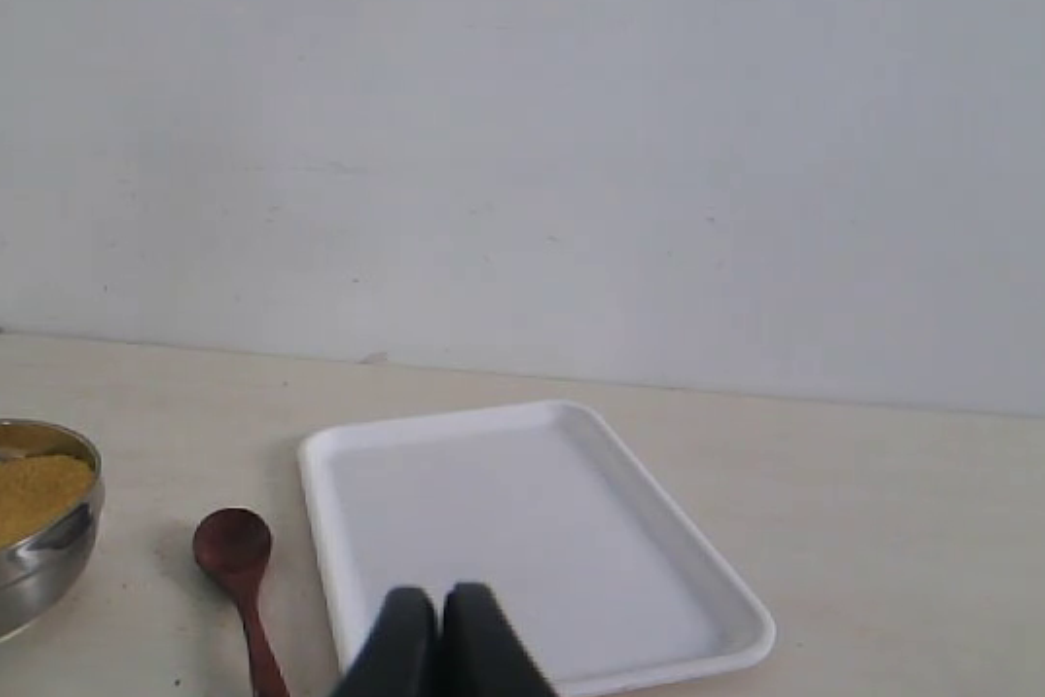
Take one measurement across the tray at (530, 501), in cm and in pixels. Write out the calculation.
Physical size ≈ 20.1 cm
Edges: (323, 577), (700, 533)
Apparent size = sqrt((700 - 323)^2 + (577 - 533)^2) = 380 px
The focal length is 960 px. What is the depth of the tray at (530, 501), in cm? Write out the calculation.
Depth = focal length * physical size / apparent size = 960 * 20.1 / 380 = 50.8 cm
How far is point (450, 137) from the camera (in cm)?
64.6
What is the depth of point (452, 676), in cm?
9.4
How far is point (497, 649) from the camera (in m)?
0.10
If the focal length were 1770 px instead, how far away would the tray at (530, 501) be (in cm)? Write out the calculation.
Depth = focal length * physical size / apparent size = 1770 * 20.1 / 380 = 93.6 cm
